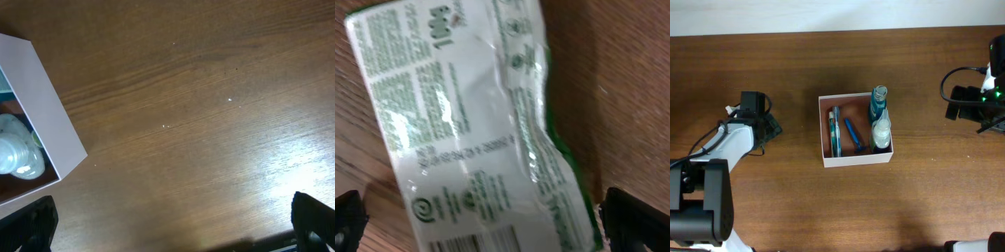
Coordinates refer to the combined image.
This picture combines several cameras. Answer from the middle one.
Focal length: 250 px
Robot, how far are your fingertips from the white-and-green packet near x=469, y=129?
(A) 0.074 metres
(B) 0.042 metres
B
